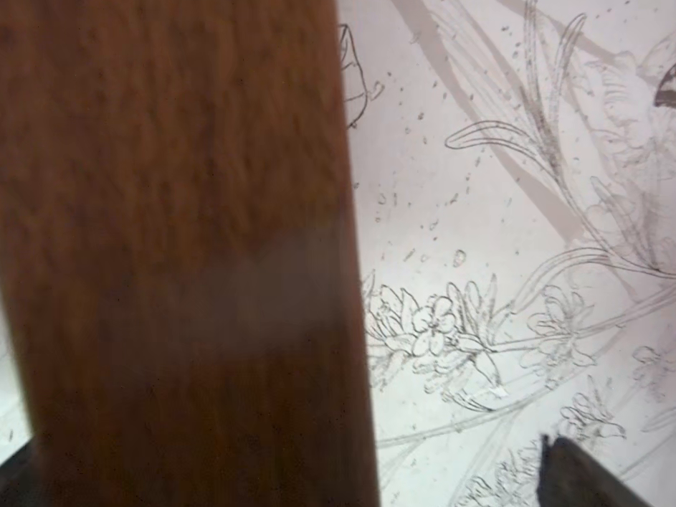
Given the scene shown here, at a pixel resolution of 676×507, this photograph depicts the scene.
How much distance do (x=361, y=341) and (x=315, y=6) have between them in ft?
0.15

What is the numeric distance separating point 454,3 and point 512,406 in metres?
0.16

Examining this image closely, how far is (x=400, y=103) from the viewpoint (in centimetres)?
16.7

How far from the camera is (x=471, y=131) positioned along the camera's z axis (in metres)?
0.18

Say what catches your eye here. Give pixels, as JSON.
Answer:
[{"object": "bar", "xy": [146, 142]}]

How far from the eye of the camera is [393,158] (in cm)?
17.1

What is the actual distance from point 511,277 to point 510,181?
0.04 metres

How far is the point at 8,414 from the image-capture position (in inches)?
5.20

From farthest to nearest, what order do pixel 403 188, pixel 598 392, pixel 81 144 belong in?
pixel 598 392, pixel 403 188, pixel 81 144

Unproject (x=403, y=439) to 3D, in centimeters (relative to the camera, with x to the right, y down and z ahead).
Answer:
(2.5, 6.7, 20.1)

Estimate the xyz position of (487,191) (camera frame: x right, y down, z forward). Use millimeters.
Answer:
(58, -24, 194)

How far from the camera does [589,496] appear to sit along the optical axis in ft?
0.28

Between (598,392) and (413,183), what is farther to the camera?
(598,392)

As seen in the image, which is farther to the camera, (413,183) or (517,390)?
(517,390)

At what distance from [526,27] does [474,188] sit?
0.06m

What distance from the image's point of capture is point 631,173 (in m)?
0.23

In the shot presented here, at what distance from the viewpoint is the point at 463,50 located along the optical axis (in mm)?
174

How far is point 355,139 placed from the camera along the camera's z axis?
162mm
